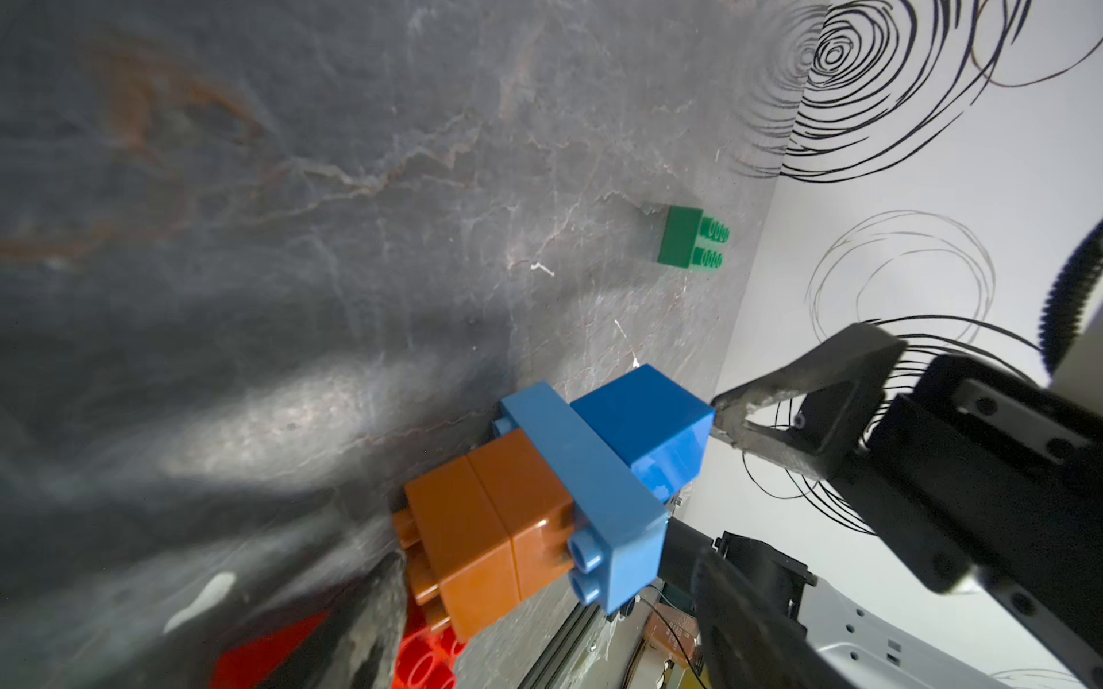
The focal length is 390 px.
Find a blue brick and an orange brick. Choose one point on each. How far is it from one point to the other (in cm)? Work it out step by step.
Blue brick: at (645, 414), depth ~ 12.9 cm
Orange brick: at (534, 503), depth ~ 10.1 cm
Difference across the image ~ 4.0 cm
Depth difference = 12.9 - 10.1 = 2.8 cm
Total distance = sqrt(difference across the image**2 + depth difference**2) = sqrt(4.0**2 + 2.8**2) = 4.9 cm
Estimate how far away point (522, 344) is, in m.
0.140
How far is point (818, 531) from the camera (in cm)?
62.9
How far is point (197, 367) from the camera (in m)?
0.064
